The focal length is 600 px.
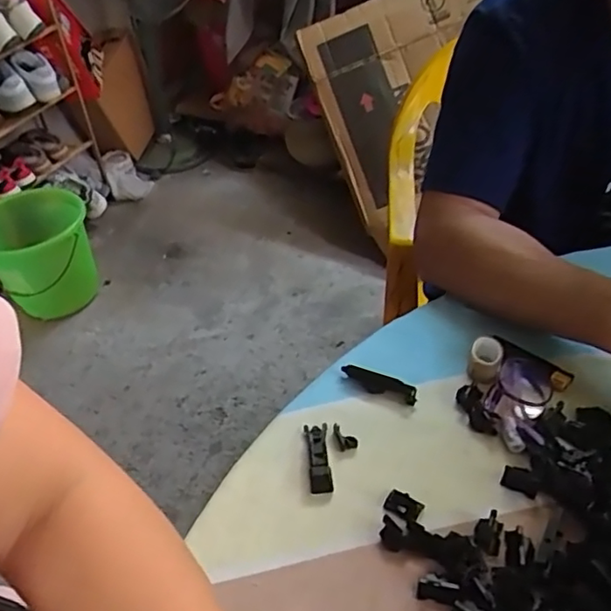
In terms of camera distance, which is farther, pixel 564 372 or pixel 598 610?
pixel 564 372

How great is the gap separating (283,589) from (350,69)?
6.582ft

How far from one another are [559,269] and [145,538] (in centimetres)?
42.8

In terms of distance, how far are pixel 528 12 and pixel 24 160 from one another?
1.866m

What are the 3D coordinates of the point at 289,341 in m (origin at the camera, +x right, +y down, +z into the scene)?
(-0.048, 0.108, 1.803)

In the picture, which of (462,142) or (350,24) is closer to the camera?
(462,142)

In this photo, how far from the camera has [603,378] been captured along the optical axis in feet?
1.783

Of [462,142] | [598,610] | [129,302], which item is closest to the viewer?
[598,610]

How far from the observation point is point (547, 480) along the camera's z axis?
46.2cm

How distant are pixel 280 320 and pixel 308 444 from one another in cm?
138.4

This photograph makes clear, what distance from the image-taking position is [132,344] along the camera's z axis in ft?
5.996

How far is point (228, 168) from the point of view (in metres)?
2.697

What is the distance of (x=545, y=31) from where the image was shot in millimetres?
684

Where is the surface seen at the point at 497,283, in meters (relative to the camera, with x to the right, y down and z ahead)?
(0.187, -0.021, 0.587)

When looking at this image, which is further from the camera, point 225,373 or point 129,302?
point 129,302

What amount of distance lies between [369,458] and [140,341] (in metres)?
1.438

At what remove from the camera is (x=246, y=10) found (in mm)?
2590

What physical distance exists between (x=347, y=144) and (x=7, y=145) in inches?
49.46

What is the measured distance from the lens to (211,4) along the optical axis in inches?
103.85

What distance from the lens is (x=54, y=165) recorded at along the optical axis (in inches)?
86.46

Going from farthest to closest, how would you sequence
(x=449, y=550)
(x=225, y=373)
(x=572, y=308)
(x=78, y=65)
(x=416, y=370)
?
1. (x=78, y=65)
2. (x=225, y=373)
3. (x=416, y=370)
4. (x=572, y=308)
5. (x=449, y=550)

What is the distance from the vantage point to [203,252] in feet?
6.923

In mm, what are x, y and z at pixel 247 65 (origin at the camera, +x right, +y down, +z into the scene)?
(-241, -1003, 2535)
